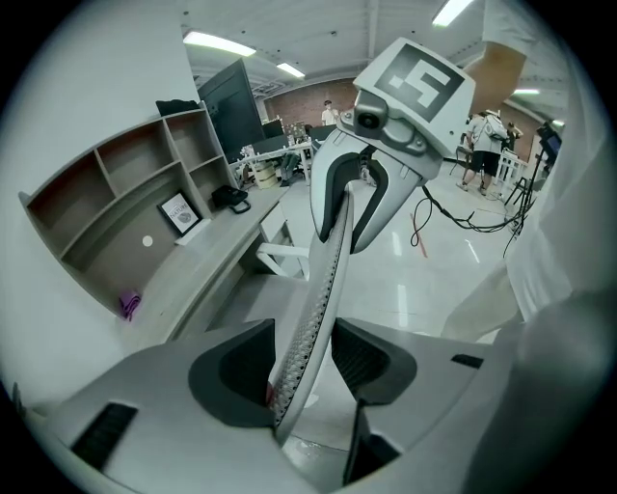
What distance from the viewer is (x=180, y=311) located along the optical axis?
0.309 meters

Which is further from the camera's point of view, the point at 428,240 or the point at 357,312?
the point at 428,240

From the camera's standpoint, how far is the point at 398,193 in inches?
4.41

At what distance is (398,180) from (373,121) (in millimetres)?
57

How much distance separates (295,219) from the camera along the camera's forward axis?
1.917 m

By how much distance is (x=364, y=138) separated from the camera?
4.37 inches

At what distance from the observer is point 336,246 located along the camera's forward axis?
0.122 metres

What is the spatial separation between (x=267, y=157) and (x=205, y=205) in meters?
2.552

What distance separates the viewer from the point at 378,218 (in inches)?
4.77

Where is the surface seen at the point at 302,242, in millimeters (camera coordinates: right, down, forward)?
(-49, -52, 1562)

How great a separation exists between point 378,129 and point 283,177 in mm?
3186

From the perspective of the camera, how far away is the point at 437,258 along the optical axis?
1.007m

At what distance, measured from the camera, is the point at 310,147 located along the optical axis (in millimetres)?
2170

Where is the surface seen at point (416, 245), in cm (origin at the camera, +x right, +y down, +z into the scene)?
(101.8, -1.8, 115.7)

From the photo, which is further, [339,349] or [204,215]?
[204,215]

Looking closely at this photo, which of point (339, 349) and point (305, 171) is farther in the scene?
point (305, 171)

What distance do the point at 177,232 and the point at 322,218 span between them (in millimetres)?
814

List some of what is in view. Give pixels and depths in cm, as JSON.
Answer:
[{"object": "backrest", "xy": [317, 290], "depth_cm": 11.1}]
